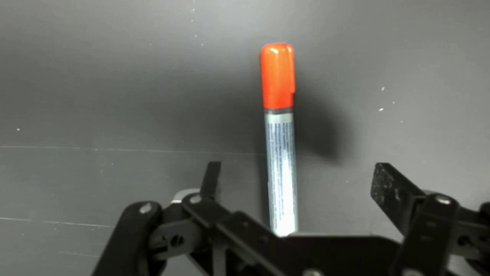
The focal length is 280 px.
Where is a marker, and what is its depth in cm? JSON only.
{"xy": [281, 153], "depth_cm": 18.0}
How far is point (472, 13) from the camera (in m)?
0.167
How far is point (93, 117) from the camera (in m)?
0.188
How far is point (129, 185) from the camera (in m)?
0.200
